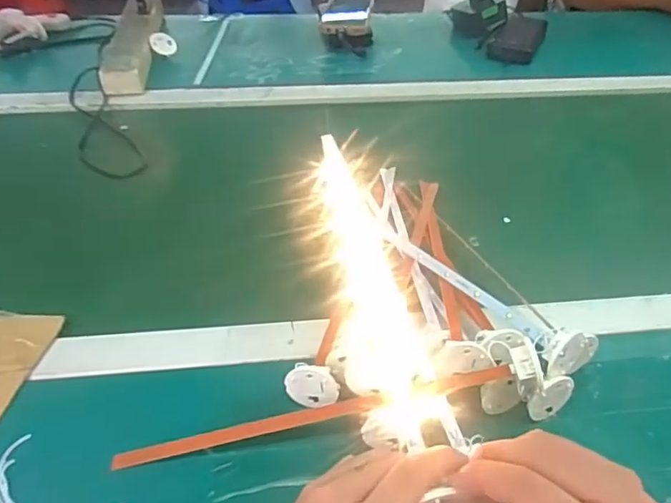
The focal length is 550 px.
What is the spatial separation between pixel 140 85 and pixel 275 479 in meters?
0.606

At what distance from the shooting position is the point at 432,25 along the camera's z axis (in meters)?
1.000

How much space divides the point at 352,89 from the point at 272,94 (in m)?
0.115

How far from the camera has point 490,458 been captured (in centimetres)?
25.3

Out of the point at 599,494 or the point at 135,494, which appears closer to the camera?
the point at 599,494

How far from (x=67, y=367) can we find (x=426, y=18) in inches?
33.63

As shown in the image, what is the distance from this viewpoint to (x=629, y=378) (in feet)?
1.331

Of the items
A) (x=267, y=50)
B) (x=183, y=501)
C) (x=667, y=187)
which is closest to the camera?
(x=183, y=501)

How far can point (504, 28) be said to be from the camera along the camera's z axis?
0.921 m

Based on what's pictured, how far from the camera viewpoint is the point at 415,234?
532 mm

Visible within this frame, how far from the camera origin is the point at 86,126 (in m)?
0.760

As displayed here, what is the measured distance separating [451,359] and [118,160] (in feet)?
1.624

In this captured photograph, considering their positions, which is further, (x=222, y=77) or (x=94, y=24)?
(x=94, y=24)

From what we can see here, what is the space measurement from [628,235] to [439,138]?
0.260 meters

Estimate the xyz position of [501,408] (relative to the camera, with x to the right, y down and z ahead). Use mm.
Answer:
(120, 112, 384)

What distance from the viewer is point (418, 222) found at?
54.9cm

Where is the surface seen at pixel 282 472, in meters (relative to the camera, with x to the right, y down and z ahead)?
(-0.033, 0.149, 0.384)

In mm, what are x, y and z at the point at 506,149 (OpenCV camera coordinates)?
(218, -130, 671)

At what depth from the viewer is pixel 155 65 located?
2.993 ft

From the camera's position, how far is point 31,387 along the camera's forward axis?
452mm

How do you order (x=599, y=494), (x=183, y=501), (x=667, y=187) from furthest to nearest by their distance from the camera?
(x=667, y=187) > (x=183, y=501) > (x=599, y=494)

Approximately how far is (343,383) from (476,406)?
0.315 ft

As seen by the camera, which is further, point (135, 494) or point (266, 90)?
point (266, 90)
